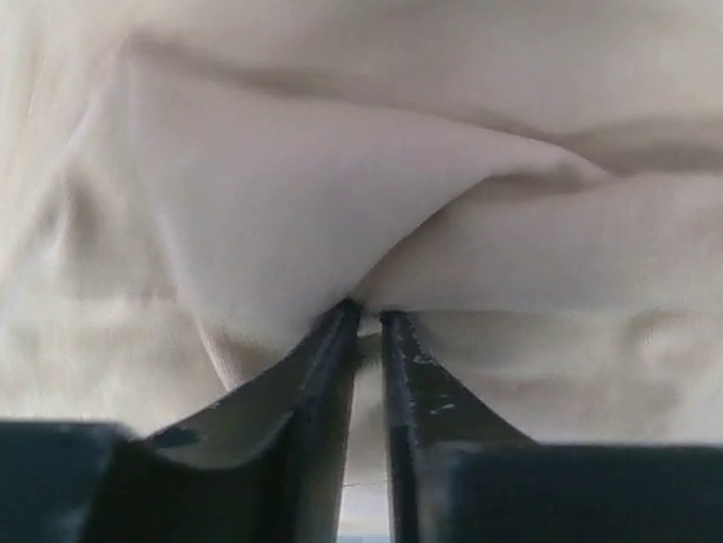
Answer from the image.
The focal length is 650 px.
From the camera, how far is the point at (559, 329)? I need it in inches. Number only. 5.7
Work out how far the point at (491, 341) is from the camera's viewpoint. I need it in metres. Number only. 0.148
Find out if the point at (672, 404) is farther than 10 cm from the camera yes
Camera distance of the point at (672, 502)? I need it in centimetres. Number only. 3.1
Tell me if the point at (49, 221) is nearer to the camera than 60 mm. no
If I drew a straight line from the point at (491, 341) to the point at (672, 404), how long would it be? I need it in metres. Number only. 0.047
